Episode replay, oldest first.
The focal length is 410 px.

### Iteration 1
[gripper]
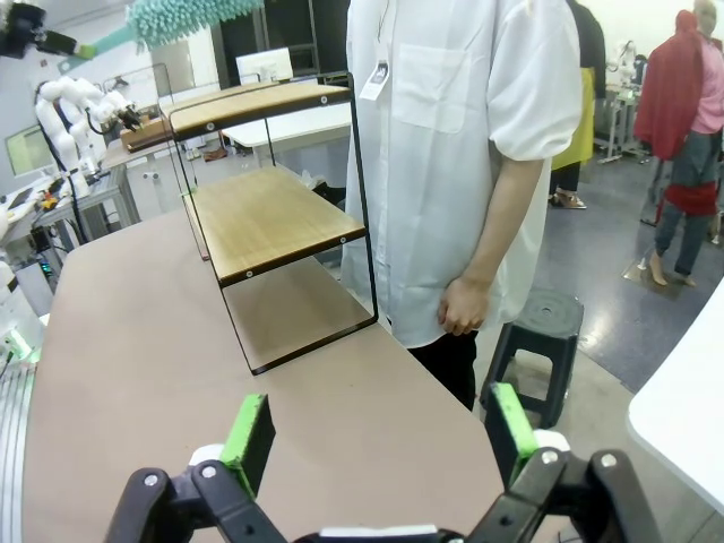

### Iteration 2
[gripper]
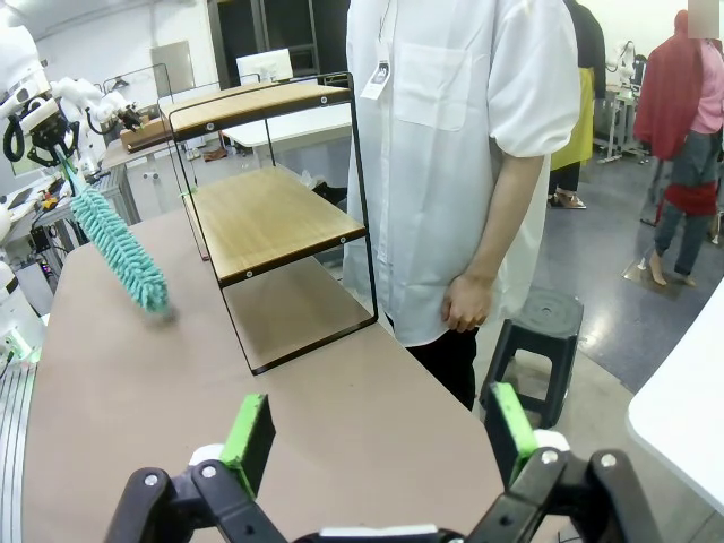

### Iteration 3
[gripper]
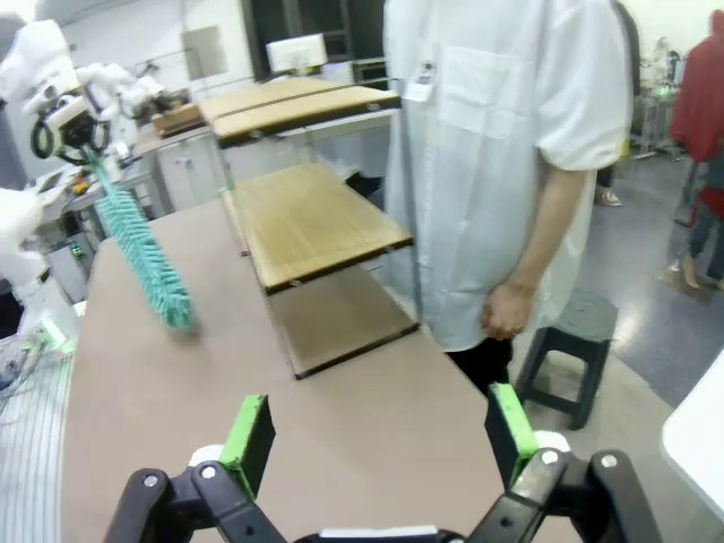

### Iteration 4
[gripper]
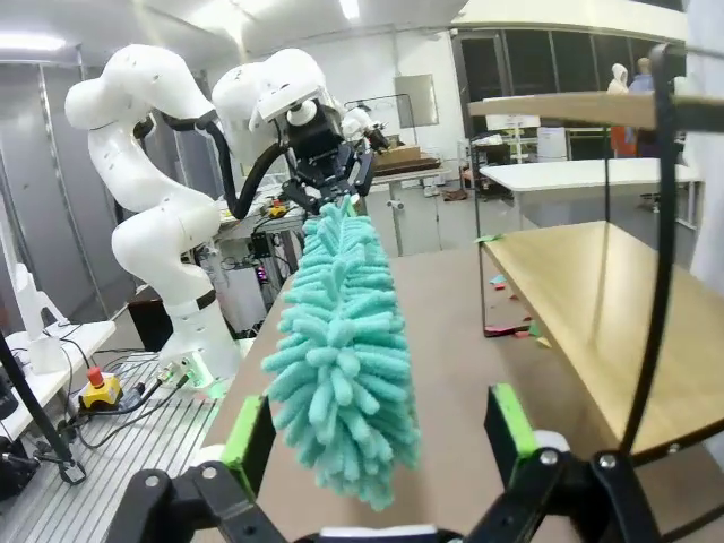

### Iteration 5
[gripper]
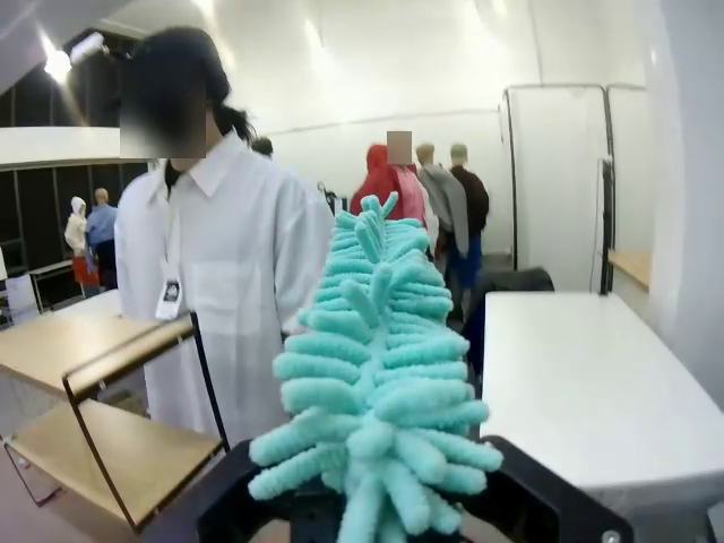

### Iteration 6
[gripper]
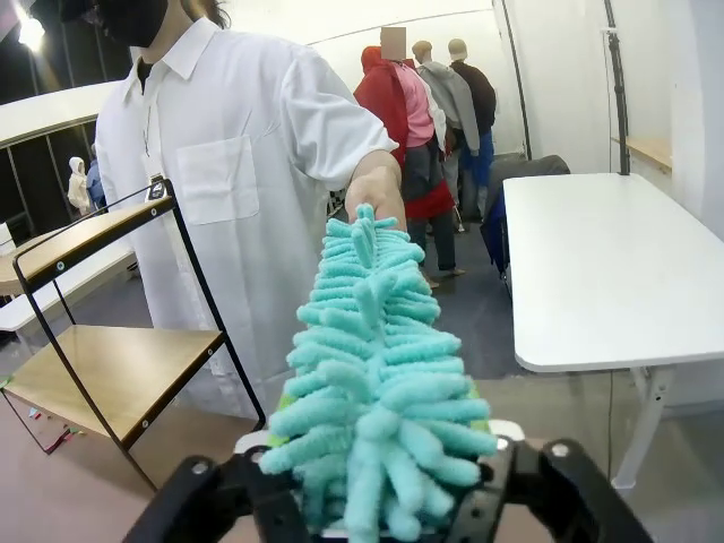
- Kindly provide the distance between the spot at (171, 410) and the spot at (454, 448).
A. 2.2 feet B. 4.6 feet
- A
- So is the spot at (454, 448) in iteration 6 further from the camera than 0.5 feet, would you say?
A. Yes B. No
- B
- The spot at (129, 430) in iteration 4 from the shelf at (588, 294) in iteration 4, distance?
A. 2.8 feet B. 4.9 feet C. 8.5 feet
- A
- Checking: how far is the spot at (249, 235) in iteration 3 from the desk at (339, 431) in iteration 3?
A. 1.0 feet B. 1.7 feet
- A
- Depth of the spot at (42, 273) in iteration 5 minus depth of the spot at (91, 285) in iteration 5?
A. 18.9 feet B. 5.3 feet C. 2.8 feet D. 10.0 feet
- C
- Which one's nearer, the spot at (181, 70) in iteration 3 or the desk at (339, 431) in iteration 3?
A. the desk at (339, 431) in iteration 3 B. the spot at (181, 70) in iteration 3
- A
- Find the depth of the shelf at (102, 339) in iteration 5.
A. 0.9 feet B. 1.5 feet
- B
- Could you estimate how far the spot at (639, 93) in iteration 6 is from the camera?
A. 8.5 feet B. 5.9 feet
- A
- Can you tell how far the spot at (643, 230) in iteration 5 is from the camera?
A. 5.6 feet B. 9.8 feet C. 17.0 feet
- B
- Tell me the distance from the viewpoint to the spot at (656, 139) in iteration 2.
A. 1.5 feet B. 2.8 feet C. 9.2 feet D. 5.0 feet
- D
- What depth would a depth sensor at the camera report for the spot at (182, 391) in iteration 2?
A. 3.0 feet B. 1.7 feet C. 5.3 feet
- B
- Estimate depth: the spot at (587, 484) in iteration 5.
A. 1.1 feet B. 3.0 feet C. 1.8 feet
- C
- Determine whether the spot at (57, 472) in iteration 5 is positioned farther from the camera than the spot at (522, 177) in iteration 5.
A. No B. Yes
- A
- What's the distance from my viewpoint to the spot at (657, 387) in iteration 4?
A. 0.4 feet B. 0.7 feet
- B
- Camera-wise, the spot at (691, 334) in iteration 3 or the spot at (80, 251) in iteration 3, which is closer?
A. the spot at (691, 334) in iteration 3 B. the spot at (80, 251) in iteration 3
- A
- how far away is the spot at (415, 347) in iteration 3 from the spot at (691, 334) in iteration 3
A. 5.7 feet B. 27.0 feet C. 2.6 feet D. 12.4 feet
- A
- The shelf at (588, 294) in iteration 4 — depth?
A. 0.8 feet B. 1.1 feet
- B
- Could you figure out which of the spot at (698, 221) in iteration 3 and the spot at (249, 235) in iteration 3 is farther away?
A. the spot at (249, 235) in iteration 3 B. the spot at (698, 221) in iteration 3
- B
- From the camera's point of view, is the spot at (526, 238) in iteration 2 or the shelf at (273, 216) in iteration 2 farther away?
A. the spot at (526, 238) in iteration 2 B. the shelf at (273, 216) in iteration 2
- A
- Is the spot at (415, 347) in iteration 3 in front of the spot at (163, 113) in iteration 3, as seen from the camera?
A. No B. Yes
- B
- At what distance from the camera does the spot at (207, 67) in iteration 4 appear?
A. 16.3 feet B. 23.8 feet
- A
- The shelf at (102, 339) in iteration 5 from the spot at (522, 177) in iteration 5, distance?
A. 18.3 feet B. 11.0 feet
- B
